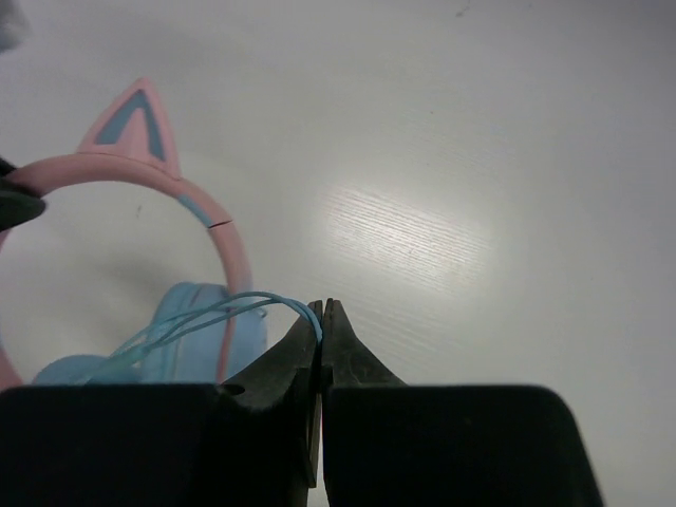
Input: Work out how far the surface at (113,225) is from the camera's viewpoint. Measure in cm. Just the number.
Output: 36
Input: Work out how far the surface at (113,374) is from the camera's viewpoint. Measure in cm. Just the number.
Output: 20
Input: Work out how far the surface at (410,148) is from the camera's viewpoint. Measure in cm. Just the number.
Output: 41
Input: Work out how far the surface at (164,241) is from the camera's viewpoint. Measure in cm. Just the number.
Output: 37
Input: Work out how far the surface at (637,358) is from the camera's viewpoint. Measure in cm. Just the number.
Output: 40
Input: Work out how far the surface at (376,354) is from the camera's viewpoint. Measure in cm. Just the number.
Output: 37
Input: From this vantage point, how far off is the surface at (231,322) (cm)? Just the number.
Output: 21
